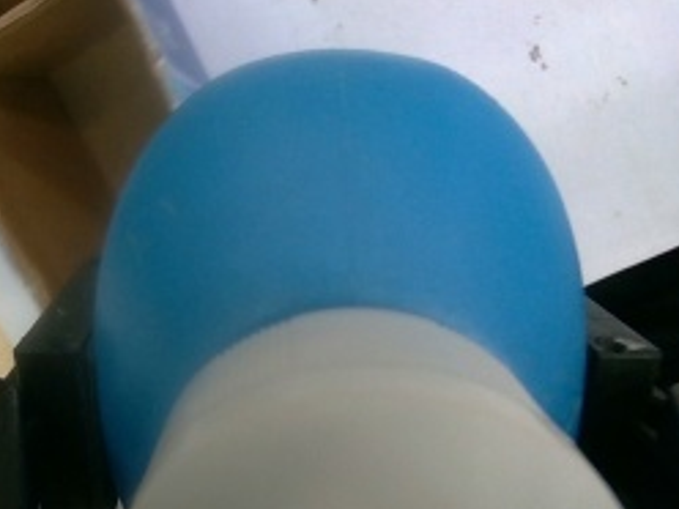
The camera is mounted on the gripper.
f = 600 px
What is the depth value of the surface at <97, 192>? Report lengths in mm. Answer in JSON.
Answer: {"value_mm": 361}
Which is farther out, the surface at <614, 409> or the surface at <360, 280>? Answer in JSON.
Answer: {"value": "surface at <614, 409>"}
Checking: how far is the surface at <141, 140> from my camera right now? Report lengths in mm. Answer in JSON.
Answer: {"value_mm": 383}
